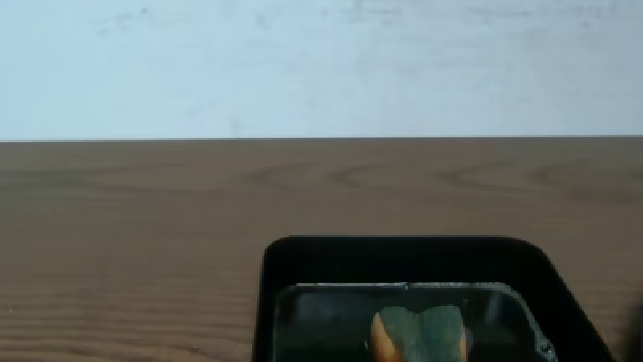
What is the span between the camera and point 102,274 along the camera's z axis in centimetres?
38.1

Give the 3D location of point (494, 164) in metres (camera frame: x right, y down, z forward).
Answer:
(0.181, -0.016, 0.561)

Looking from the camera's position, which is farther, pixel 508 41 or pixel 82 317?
pixel 508 41

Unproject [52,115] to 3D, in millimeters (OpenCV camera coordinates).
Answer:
(-310, -76, 589)

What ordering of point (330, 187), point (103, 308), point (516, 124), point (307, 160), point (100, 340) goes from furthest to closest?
point (516, 124), point (307, 160), point (330, 187), point (103, 308), point (100, 340)

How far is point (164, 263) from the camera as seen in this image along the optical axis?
1.298 feet

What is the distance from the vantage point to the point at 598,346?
0.922 feet

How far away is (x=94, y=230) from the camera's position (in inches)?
17.08

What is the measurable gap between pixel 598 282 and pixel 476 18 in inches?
11.86

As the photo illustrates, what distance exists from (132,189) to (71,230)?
0.081 meters

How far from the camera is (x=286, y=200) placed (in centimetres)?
48.5

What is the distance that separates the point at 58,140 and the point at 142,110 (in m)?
0.112

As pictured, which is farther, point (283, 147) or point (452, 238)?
point (283, 147)

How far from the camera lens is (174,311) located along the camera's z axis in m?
0.347

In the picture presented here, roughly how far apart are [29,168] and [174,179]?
16.3 cm

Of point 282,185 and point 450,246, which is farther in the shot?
point 282,185

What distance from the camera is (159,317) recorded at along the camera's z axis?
1.114 feet

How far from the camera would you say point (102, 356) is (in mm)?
308

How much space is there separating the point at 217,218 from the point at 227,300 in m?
0.113

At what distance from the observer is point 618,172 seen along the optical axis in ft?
1.804

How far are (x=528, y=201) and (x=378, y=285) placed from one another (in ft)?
0.662

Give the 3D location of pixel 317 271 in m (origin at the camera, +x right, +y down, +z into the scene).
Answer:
(-0.003, 0.064, 0.366)

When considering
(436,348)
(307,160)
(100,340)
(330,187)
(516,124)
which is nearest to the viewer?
(436,348)
